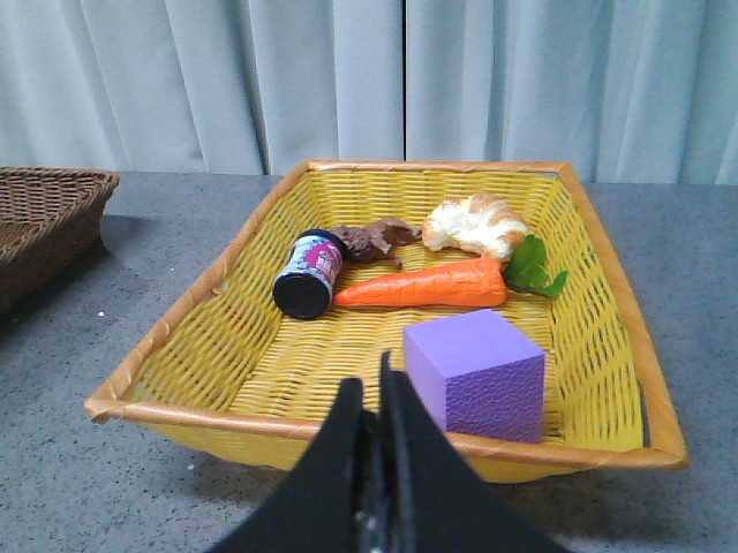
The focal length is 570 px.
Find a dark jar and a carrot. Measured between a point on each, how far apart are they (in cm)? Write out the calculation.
Dark jar: at (303, 285), depth ≈ 44.4 cm
Carrot: at (473, 282), depth ≈ 45.2 cm
Gap in the image plane ≈ 13.4 cm
Depth gap = 45.2 − 44.4 = 0.8 cm
Total distance = √(gap in the image plane² + depth gap²) = √(13.4² + 0.8²) = 13.4 cm
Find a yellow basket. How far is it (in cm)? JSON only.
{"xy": [232, 377], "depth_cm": 38.6}
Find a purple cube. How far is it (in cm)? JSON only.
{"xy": [475, 369], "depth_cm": 29.3}
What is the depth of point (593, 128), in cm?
67.9
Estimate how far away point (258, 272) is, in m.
0.473
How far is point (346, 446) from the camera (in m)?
0.085
